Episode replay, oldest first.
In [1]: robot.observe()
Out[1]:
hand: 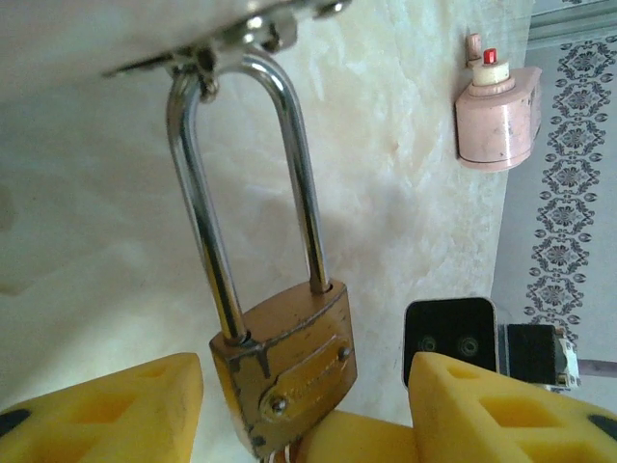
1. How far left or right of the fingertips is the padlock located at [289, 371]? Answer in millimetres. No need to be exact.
left by 3mm
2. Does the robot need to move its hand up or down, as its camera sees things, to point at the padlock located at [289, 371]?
up
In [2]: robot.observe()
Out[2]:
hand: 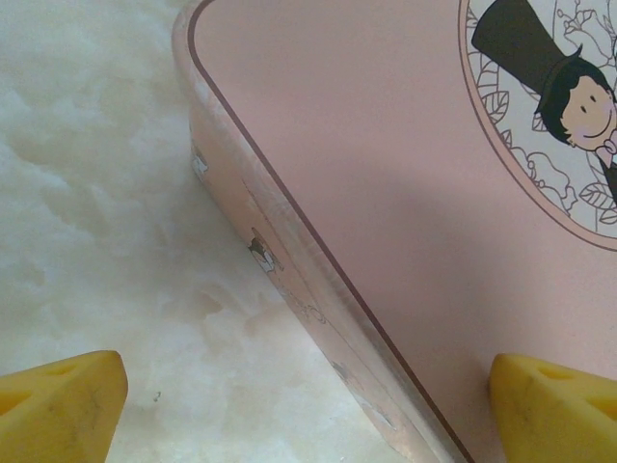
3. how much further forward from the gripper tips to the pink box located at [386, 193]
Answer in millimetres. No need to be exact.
roughly 20mm
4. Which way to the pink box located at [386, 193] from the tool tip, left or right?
right
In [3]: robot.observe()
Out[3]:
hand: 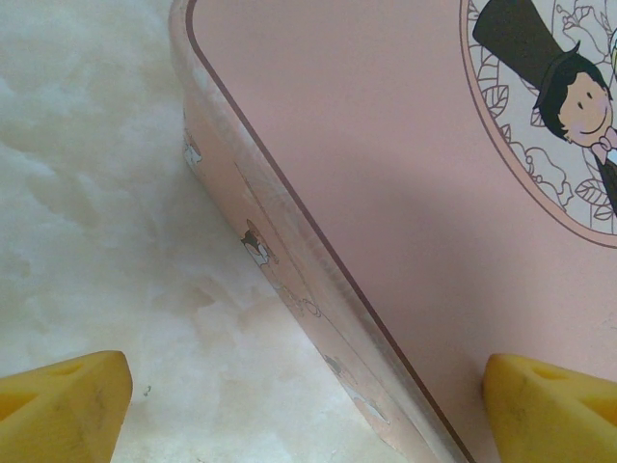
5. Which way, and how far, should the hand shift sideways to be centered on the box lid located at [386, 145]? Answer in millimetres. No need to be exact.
right by 20mm
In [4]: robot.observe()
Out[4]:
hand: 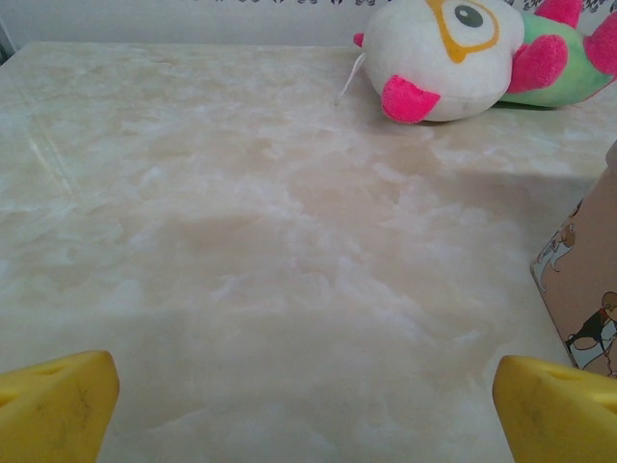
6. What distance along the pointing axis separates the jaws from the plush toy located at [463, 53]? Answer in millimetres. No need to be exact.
roughly 202mm
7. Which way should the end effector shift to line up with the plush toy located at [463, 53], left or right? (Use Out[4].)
right
